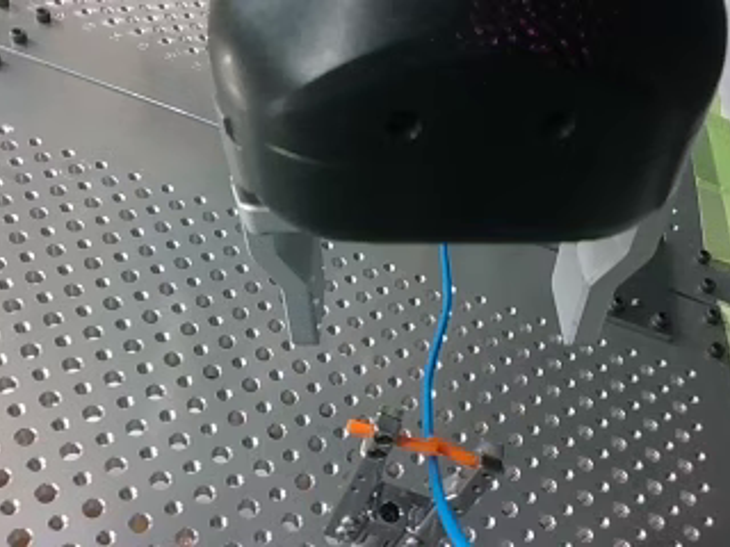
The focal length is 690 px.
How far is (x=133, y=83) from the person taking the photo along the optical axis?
0.473 m

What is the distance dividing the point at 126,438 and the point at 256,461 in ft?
0.192

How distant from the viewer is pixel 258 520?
30.4 centimetres

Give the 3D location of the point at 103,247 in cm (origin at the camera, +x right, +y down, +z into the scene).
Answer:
(-14.0, -1.4, 37.9)

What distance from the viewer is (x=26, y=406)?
0.312m

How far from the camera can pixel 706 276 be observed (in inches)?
19.45

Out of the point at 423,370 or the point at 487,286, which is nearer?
the point at 423,370

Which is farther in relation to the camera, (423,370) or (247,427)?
(423,370)

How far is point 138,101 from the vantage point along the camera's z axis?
1.517 feet

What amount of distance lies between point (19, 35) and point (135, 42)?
7.3cm

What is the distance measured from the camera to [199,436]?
32.2cm

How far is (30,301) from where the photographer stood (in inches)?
13.66

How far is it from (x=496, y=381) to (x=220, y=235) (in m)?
0.180

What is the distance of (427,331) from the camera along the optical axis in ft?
1.301

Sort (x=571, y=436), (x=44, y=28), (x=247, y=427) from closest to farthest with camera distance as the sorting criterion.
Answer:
(x=247, y=427), (x=571, y=436), (x=44, y=28)

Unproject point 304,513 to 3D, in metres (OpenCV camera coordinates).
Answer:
(-0.027, 0.108, 0.310)

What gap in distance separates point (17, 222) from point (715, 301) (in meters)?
0.444

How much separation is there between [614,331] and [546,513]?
144mm

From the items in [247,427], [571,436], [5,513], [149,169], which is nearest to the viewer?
[5,513]

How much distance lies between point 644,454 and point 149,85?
0.388m

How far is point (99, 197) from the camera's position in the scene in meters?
0.401

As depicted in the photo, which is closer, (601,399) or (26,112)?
(601,399)

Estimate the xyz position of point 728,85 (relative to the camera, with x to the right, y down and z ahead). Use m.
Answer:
(0.375, -0.194, 0.709)
